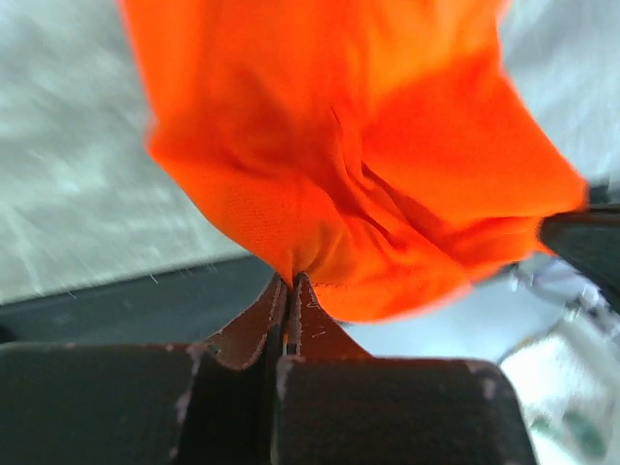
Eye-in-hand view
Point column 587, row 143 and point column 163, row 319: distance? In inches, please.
Approximately 14 in.
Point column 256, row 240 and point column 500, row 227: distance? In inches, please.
Approximately 4 in.
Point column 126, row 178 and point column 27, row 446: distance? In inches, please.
Approximately 6 in.
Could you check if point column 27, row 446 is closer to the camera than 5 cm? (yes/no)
Yes.
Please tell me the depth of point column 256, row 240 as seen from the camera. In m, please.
I'd estimate 0.15 m.
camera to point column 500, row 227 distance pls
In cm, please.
About 17 cm.
